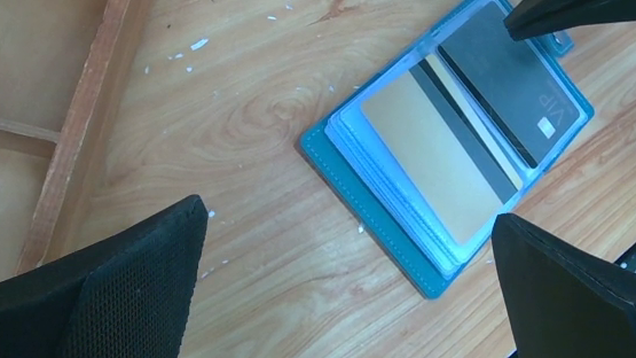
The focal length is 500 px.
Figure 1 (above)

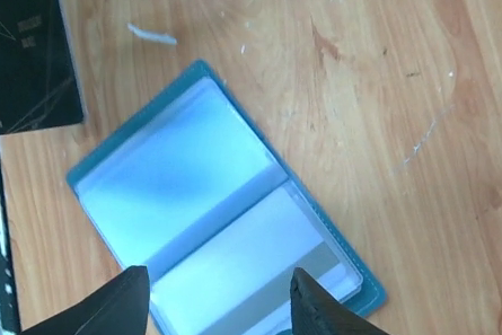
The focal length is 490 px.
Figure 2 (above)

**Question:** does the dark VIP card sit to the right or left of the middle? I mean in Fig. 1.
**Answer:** right

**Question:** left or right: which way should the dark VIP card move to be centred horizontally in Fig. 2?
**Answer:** right

